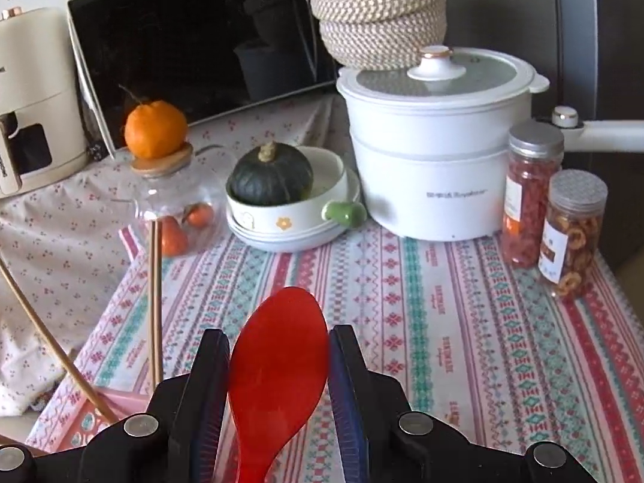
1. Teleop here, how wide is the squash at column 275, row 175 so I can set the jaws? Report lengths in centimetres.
10.0 cm
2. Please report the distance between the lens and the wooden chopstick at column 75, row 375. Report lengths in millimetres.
277 mm
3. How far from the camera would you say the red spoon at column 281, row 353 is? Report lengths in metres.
0.112 m
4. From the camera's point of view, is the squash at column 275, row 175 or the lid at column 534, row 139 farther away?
the squash
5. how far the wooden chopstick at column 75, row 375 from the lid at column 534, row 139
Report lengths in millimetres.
438 mm
